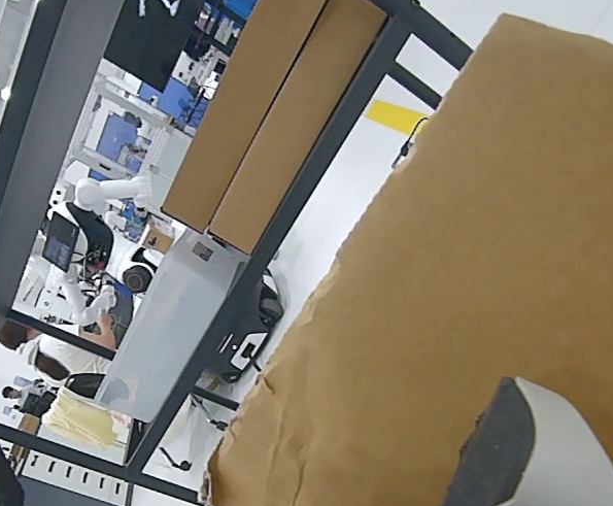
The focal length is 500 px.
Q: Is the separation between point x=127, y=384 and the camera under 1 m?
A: yes
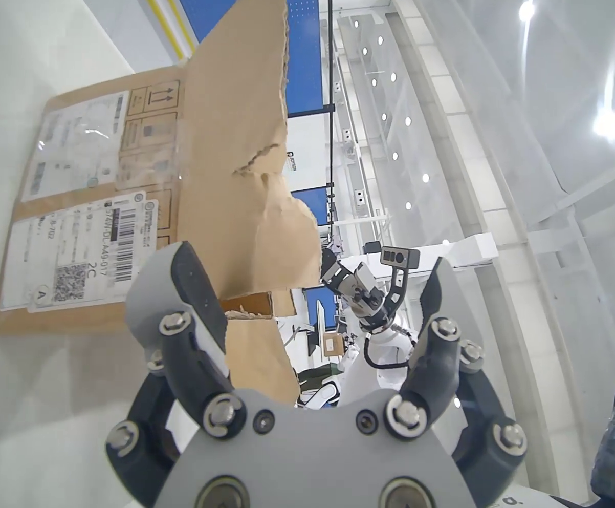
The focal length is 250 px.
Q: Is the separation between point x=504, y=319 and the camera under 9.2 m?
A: yes
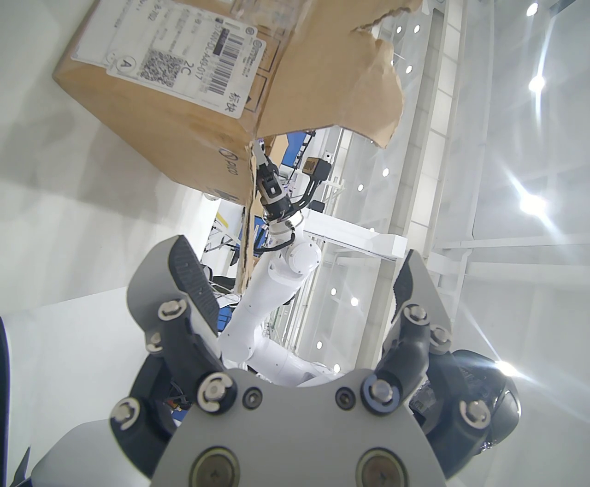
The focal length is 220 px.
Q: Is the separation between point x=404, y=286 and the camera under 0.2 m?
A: yes
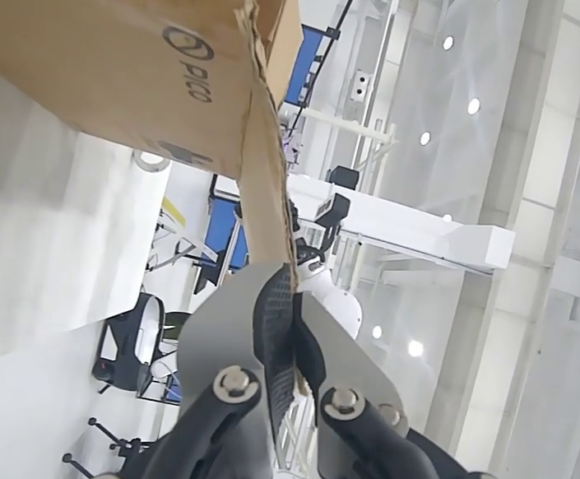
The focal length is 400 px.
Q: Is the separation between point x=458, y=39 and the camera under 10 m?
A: yes
